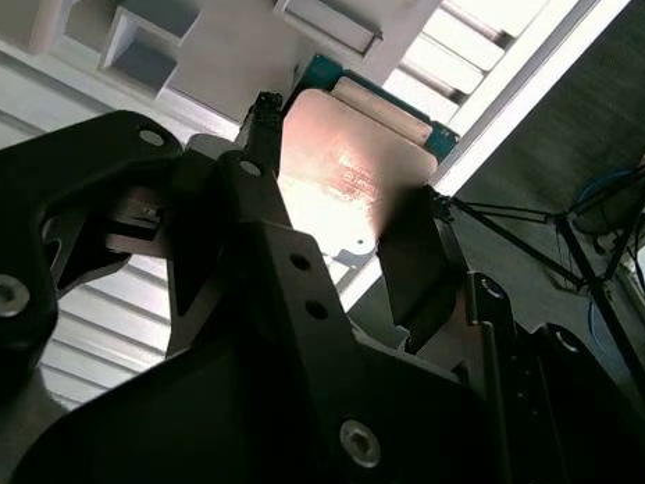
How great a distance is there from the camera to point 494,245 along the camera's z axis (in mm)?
1482

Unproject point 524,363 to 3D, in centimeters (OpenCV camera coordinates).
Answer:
(3.4, 2.0, 9.4)

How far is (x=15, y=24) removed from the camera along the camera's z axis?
0.515 ft

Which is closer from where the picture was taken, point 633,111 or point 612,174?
point 633,111

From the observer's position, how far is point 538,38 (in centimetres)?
29.9

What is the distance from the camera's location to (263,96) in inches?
5.60

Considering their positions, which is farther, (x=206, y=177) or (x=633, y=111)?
(x=633, y=111)

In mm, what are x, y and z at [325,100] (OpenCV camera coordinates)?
(1, -34, 133)

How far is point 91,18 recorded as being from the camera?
0.962ft

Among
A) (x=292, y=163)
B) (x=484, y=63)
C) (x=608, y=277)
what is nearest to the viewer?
(x=292, y=163)

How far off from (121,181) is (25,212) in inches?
0.86

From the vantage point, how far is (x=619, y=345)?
979 millimetres

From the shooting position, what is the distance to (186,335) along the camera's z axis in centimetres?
9.6

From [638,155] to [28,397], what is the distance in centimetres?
146.5

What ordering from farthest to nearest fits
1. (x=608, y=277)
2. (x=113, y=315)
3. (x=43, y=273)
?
(x=608, y=277) → (x=113, y=315) → (x=43, y=273)

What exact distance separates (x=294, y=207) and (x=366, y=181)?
0.068 ft

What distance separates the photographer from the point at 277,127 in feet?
0.428

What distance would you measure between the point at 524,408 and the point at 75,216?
3.01 inches

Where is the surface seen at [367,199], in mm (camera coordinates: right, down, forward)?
(12, -12, 150)

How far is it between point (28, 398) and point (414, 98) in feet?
0.962

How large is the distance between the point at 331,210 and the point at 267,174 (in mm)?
46

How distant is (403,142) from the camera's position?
5.53 inches

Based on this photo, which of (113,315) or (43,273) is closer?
(43,273)
